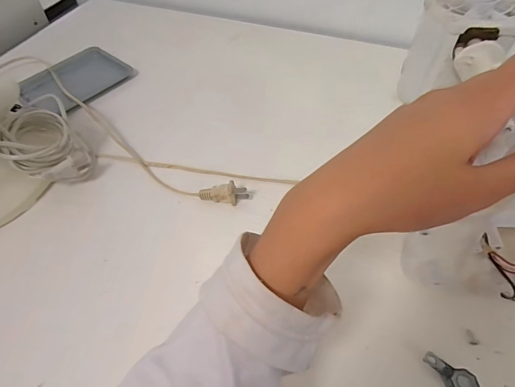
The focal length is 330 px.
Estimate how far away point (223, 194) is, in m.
0.369
